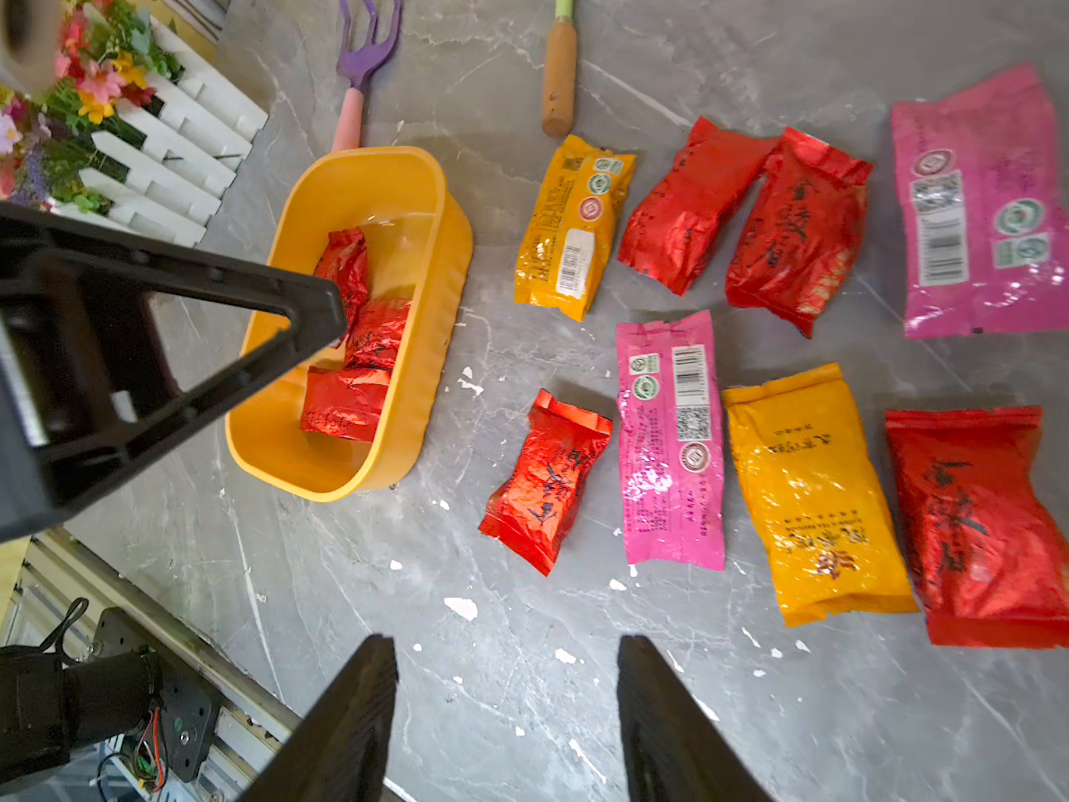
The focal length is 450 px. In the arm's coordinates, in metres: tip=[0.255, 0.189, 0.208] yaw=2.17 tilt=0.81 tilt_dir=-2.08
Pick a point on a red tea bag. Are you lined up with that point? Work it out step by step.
Red tea bag: at (531, 508)
Spot straight below the gripper: (645, 571)
Error right in the picture ~ -0.060 m
Error up in the picture ~ 0.033 m
Picture right, in the arm's axes = (cos(yaw), sin(yaw)) = (cos(2.17), sin(2.17)) = (-0.564, 0.826)
Picture up, in the arm's axes = (-sin(yaw), cos(yaw)) = (-0.826, -0.564)
Move = error right * picture right + error up * picture up = -0.060 * (-0.564, 0.826) + 0.033 * (-0.826, -0.564) = (0.007, -0.068) m
New position = tip + move = (0.255, 0.189) + (0.007, -0.068) = (0.262, 0.121) m
Length of the move = sqrt(0.007**2 + (-0.068)**2) = 0.068 m
Lined up (within 0.02 m)? 0.068 >= 0.02, so no
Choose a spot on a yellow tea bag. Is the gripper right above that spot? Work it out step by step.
Yellow tea bag: at (809, 484)
Spot straight below the gripper: (645, 571)
Error right in the picture ~ 0.084 m
Error up in the picture ~ 0.045 m
Picture right, in the arm's axes = (cos(yaw), sin(yaw)) = (cos(2.17), sin(2.17)) = (-0.564, 0.826)
Picture up, in the arm's axes = (-sin(yaw), cos(yaw)) = (-0.826, -0.564)
Move = error right * picture right + error up * picture up = 0.084 * (-0.564, 0.826) + 0.045 * (-0.826, -0.564) = (-0.085, 0.044) m
New position = tip + move = (0.255, 0.189) + (-0.085, 0.044) = (0.170, 0.233) m
Length of the move = sqrt((-0.085)**2 + 0.044**2) = 0.096 m
Lined up (within 0.02 m)? 0.096 >= 0.02, so no
